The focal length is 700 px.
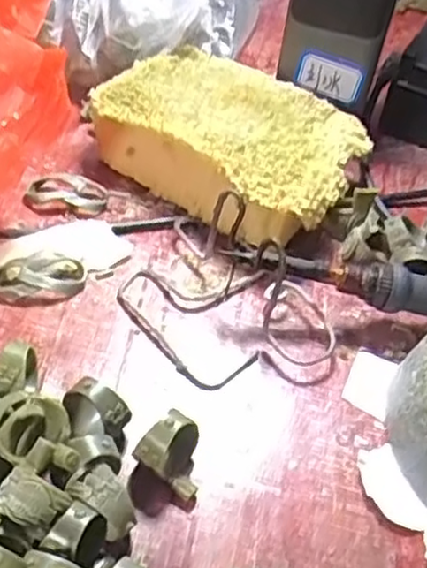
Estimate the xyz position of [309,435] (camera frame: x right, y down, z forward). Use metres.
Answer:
(0.042, 0.066, 0.298)

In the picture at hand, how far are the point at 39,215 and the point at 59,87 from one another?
0.292ft

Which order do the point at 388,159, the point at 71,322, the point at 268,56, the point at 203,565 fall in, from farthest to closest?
the point at 268,56 > the point at 388,159 > the point at 71,322 > the point at 203,565

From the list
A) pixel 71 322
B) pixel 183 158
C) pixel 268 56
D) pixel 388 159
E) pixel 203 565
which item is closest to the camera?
pixel 203 565

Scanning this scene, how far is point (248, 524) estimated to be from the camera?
0.268 metres

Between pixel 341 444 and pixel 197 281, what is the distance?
0.111 m

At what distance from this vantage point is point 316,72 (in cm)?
40.6

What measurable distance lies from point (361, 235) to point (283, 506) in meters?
0.151

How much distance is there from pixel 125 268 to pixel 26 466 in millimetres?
142

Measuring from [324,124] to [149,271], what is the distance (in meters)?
0.124

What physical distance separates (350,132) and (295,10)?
0.227ft

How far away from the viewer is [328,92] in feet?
1.357

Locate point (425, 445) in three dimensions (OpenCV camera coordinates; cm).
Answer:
(8.4, 6.4, 27.3)

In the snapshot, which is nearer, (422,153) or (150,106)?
(150,106)

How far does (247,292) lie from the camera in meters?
0.353

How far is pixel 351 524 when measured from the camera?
0.272m

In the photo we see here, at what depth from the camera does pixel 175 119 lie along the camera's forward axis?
36.8 centimetres

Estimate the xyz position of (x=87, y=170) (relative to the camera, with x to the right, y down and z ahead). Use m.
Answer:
(-0.073, -0.066, 0.414)

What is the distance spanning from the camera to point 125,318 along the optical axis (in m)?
0.336

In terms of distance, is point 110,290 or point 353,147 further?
point 353,147

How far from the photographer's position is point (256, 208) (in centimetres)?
34.1

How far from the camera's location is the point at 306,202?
13.69 inches

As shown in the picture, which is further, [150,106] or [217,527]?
[150,106]
